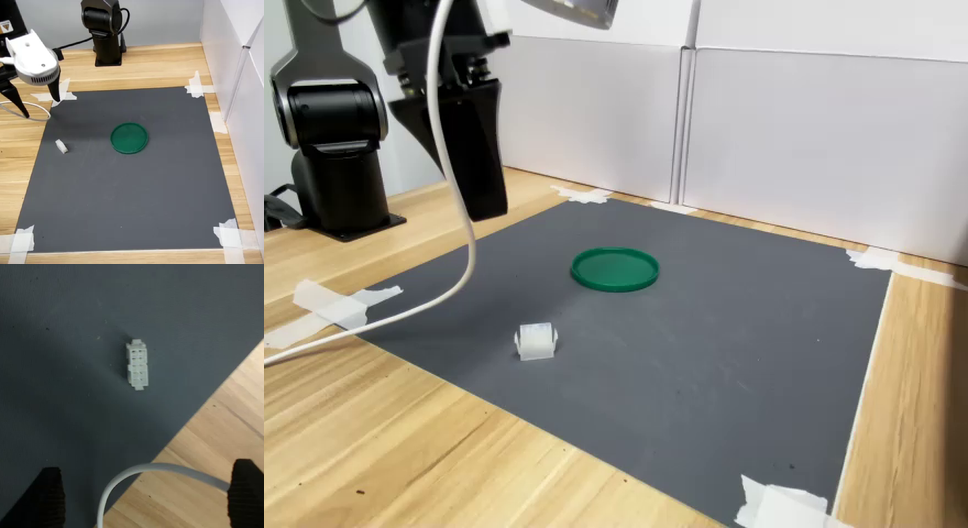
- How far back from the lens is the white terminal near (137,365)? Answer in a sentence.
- The white terminal near (137,365) appears at a camera distance of 204 mm.
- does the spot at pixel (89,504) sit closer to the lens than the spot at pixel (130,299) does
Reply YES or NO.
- NO
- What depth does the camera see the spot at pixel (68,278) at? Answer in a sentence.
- The spot at pixel (68,278) lies at roughly 209 mm from the camera.
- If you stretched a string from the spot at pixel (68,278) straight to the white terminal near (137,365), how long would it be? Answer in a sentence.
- The white terminal near (137,365) lies at a distance from the spot at pixel (68,278) of about 68 mm.
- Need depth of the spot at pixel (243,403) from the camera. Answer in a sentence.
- From where the picture was taken, the spot at pixel (243,403) is about 239 mm away.
